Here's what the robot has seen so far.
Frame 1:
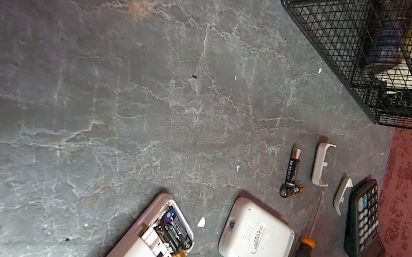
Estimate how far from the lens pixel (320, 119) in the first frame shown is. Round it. 16 inches.
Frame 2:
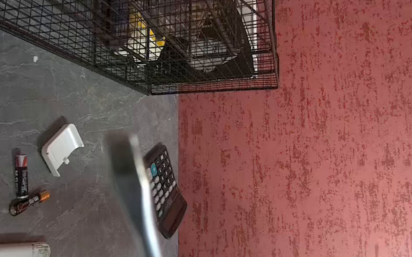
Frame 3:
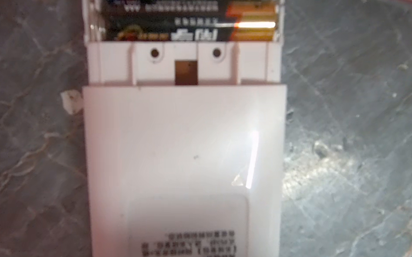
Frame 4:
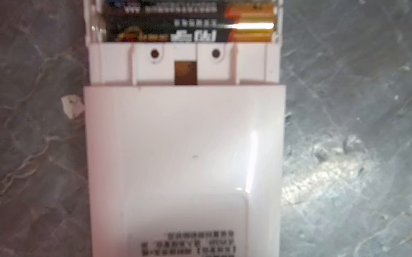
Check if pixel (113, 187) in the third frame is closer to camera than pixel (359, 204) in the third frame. Yes.
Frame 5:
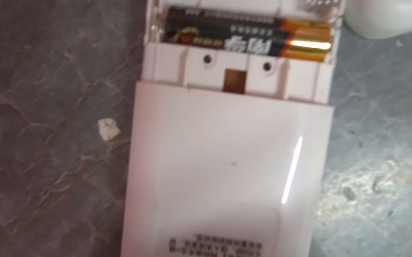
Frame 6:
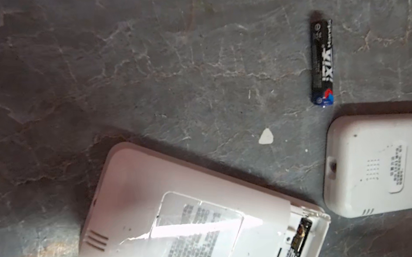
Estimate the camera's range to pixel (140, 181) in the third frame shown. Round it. 3 inches.
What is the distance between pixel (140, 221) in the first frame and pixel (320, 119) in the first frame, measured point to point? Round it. 12 inches.
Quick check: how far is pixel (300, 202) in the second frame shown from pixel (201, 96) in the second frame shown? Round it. 14 inches.
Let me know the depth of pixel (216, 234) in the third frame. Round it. 3 inches.
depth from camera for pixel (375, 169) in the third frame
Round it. 4 inches.
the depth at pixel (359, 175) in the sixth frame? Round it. 7 inches.
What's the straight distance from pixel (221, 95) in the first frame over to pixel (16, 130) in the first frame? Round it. 6 inches.
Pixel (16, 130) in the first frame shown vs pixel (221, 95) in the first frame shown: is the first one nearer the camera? Yes.
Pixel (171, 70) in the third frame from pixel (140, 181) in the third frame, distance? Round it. 1 inch.
